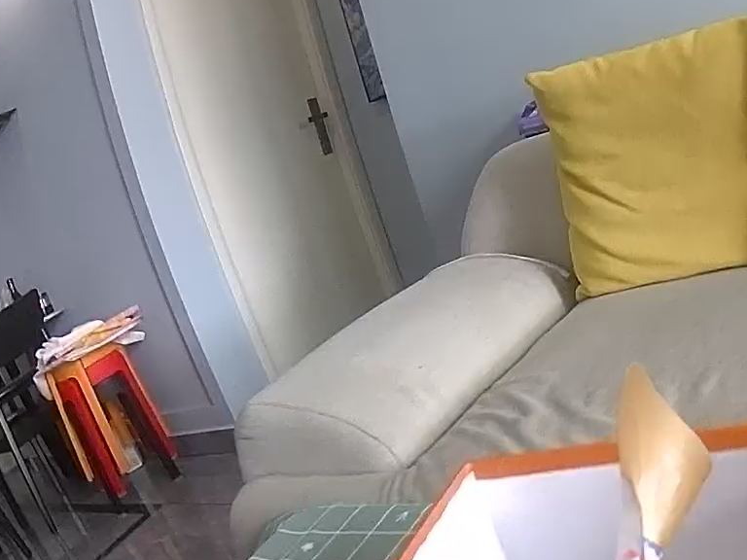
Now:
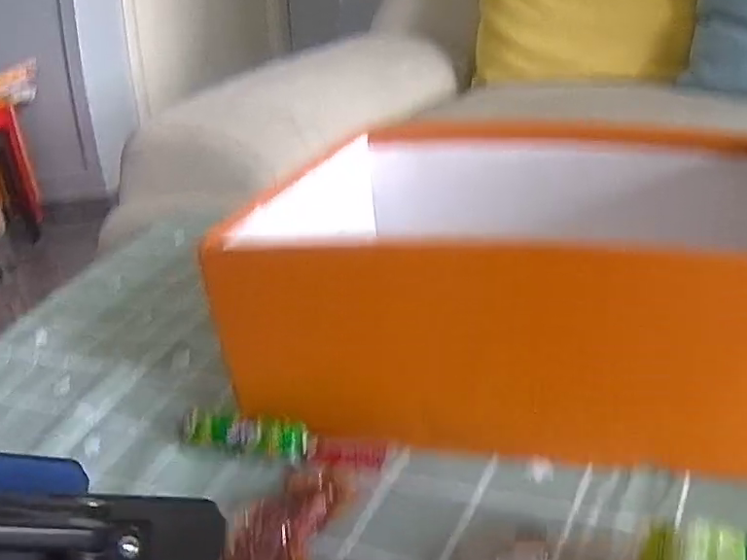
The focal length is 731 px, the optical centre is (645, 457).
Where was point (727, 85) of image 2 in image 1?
out of view
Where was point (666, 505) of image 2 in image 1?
out of view
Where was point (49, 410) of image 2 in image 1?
out of view
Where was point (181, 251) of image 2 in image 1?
out of view
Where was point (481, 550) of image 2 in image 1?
out of view
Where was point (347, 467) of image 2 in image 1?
out of view
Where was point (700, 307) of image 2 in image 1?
out of view
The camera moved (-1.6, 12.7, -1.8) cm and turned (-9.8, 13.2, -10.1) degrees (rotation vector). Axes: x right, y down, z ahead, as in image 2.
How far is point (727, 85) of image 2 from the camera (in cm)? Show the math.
Match in image 1: out of view, so can't triangulate
Estimated depth ≈ 94.5 cm
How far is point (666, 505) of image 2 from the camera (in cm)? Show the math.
Match in image 1: out of view, so can't triangulate
Estimated depth ≈ 33.9 cm
